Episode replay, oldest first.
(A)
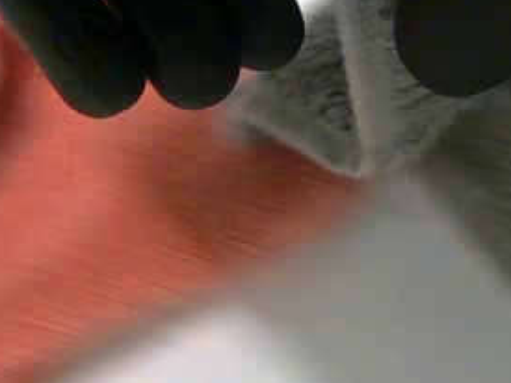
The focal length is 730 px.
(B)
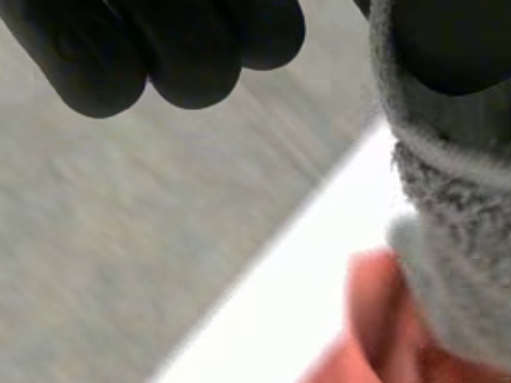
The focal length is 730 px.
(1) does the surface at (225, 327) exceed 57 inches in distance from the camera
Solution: no
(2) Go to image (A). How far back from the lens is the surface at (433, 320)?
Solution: 6.5 inches
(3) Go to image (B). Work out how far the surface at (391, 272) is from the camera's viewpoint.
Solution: 16.7 inches
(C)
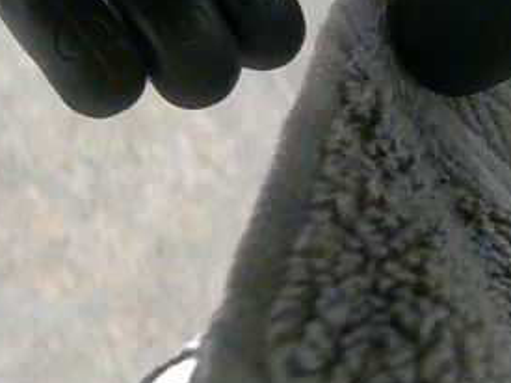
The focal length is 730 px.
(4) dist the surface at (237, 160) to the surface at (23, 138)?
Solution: 8.6 inches
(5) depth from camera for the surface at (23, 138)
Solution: 28.0 inches
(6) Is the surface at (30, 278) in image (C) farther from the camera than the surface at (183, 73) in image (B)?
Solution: yes
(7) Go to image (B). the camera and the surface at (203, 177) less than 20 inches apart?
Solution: no
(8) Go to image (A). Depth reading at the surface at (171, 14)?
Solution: 4.8 inches
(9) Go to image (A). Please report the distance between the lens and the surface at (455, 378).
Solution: 6.3 inches
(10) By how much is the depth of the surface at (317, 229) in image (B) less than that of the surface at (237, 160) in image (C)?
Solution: 4.2 inches
